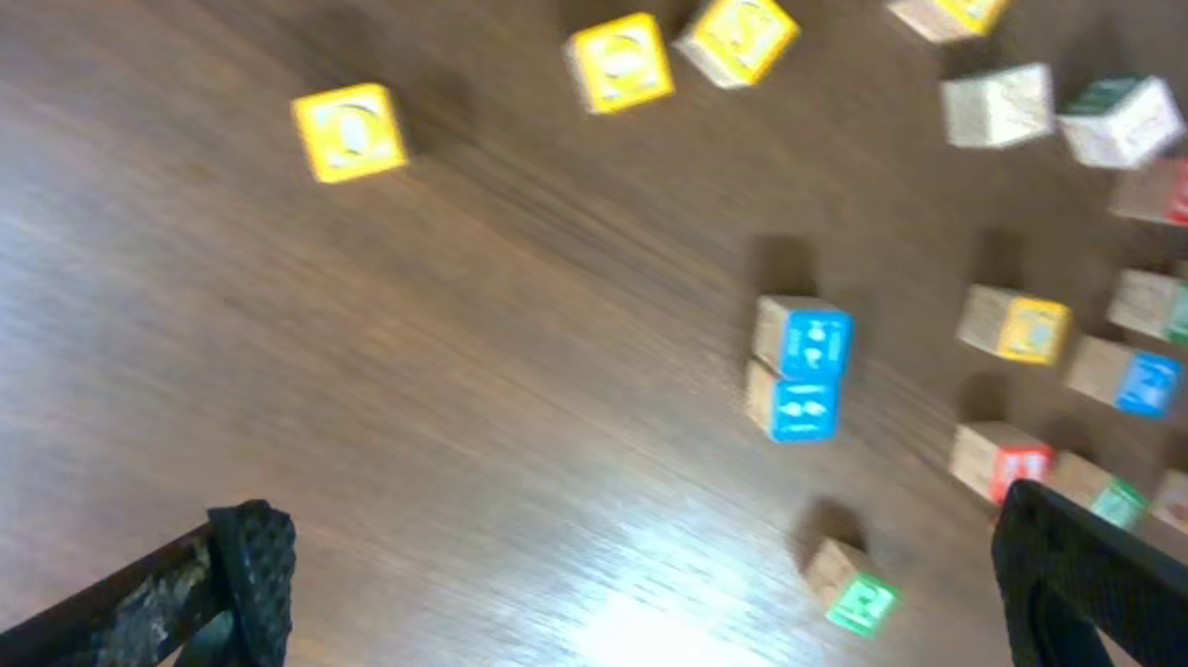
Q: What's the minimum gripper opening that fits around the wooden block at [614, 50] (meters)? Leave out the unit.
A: 0.035
